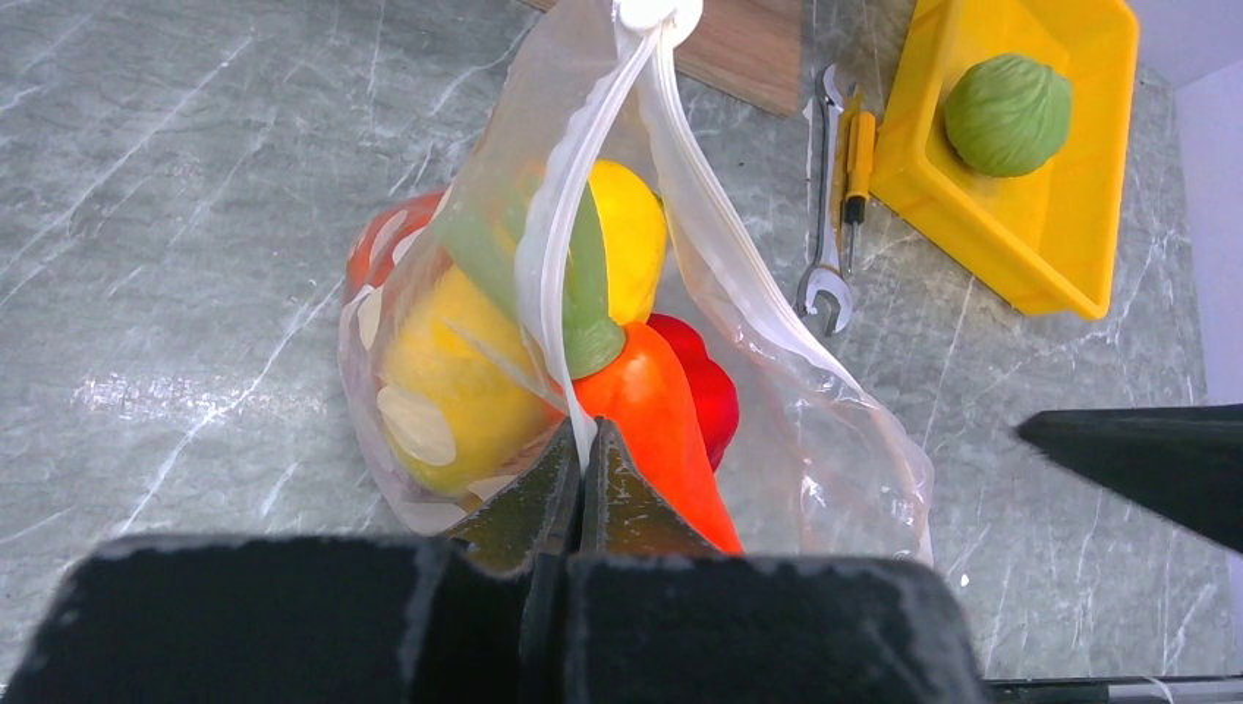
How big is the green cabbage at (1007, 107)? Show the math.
True size: about 9.7 cm
Endpoints: (1007, 55), (1007, 176)
Size in pixels = 176 - 55 = 121 px
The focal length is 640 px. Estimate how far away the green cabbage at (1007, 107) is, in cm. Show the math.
Distance from the camera = focal length * true size / size in pixels = 640 * 9.7 / 121 = 51.3 cm
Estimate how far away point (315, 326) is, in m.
0.314
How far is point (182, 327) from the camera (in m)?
0.289
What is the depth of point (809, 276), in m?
0.459
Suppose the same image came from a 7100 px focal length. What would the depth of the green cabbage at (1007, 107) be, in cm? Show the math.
Distance from the camera = focal length * true size / size in pixels = 7100 * 9.7 / 121 = 569.2 cm
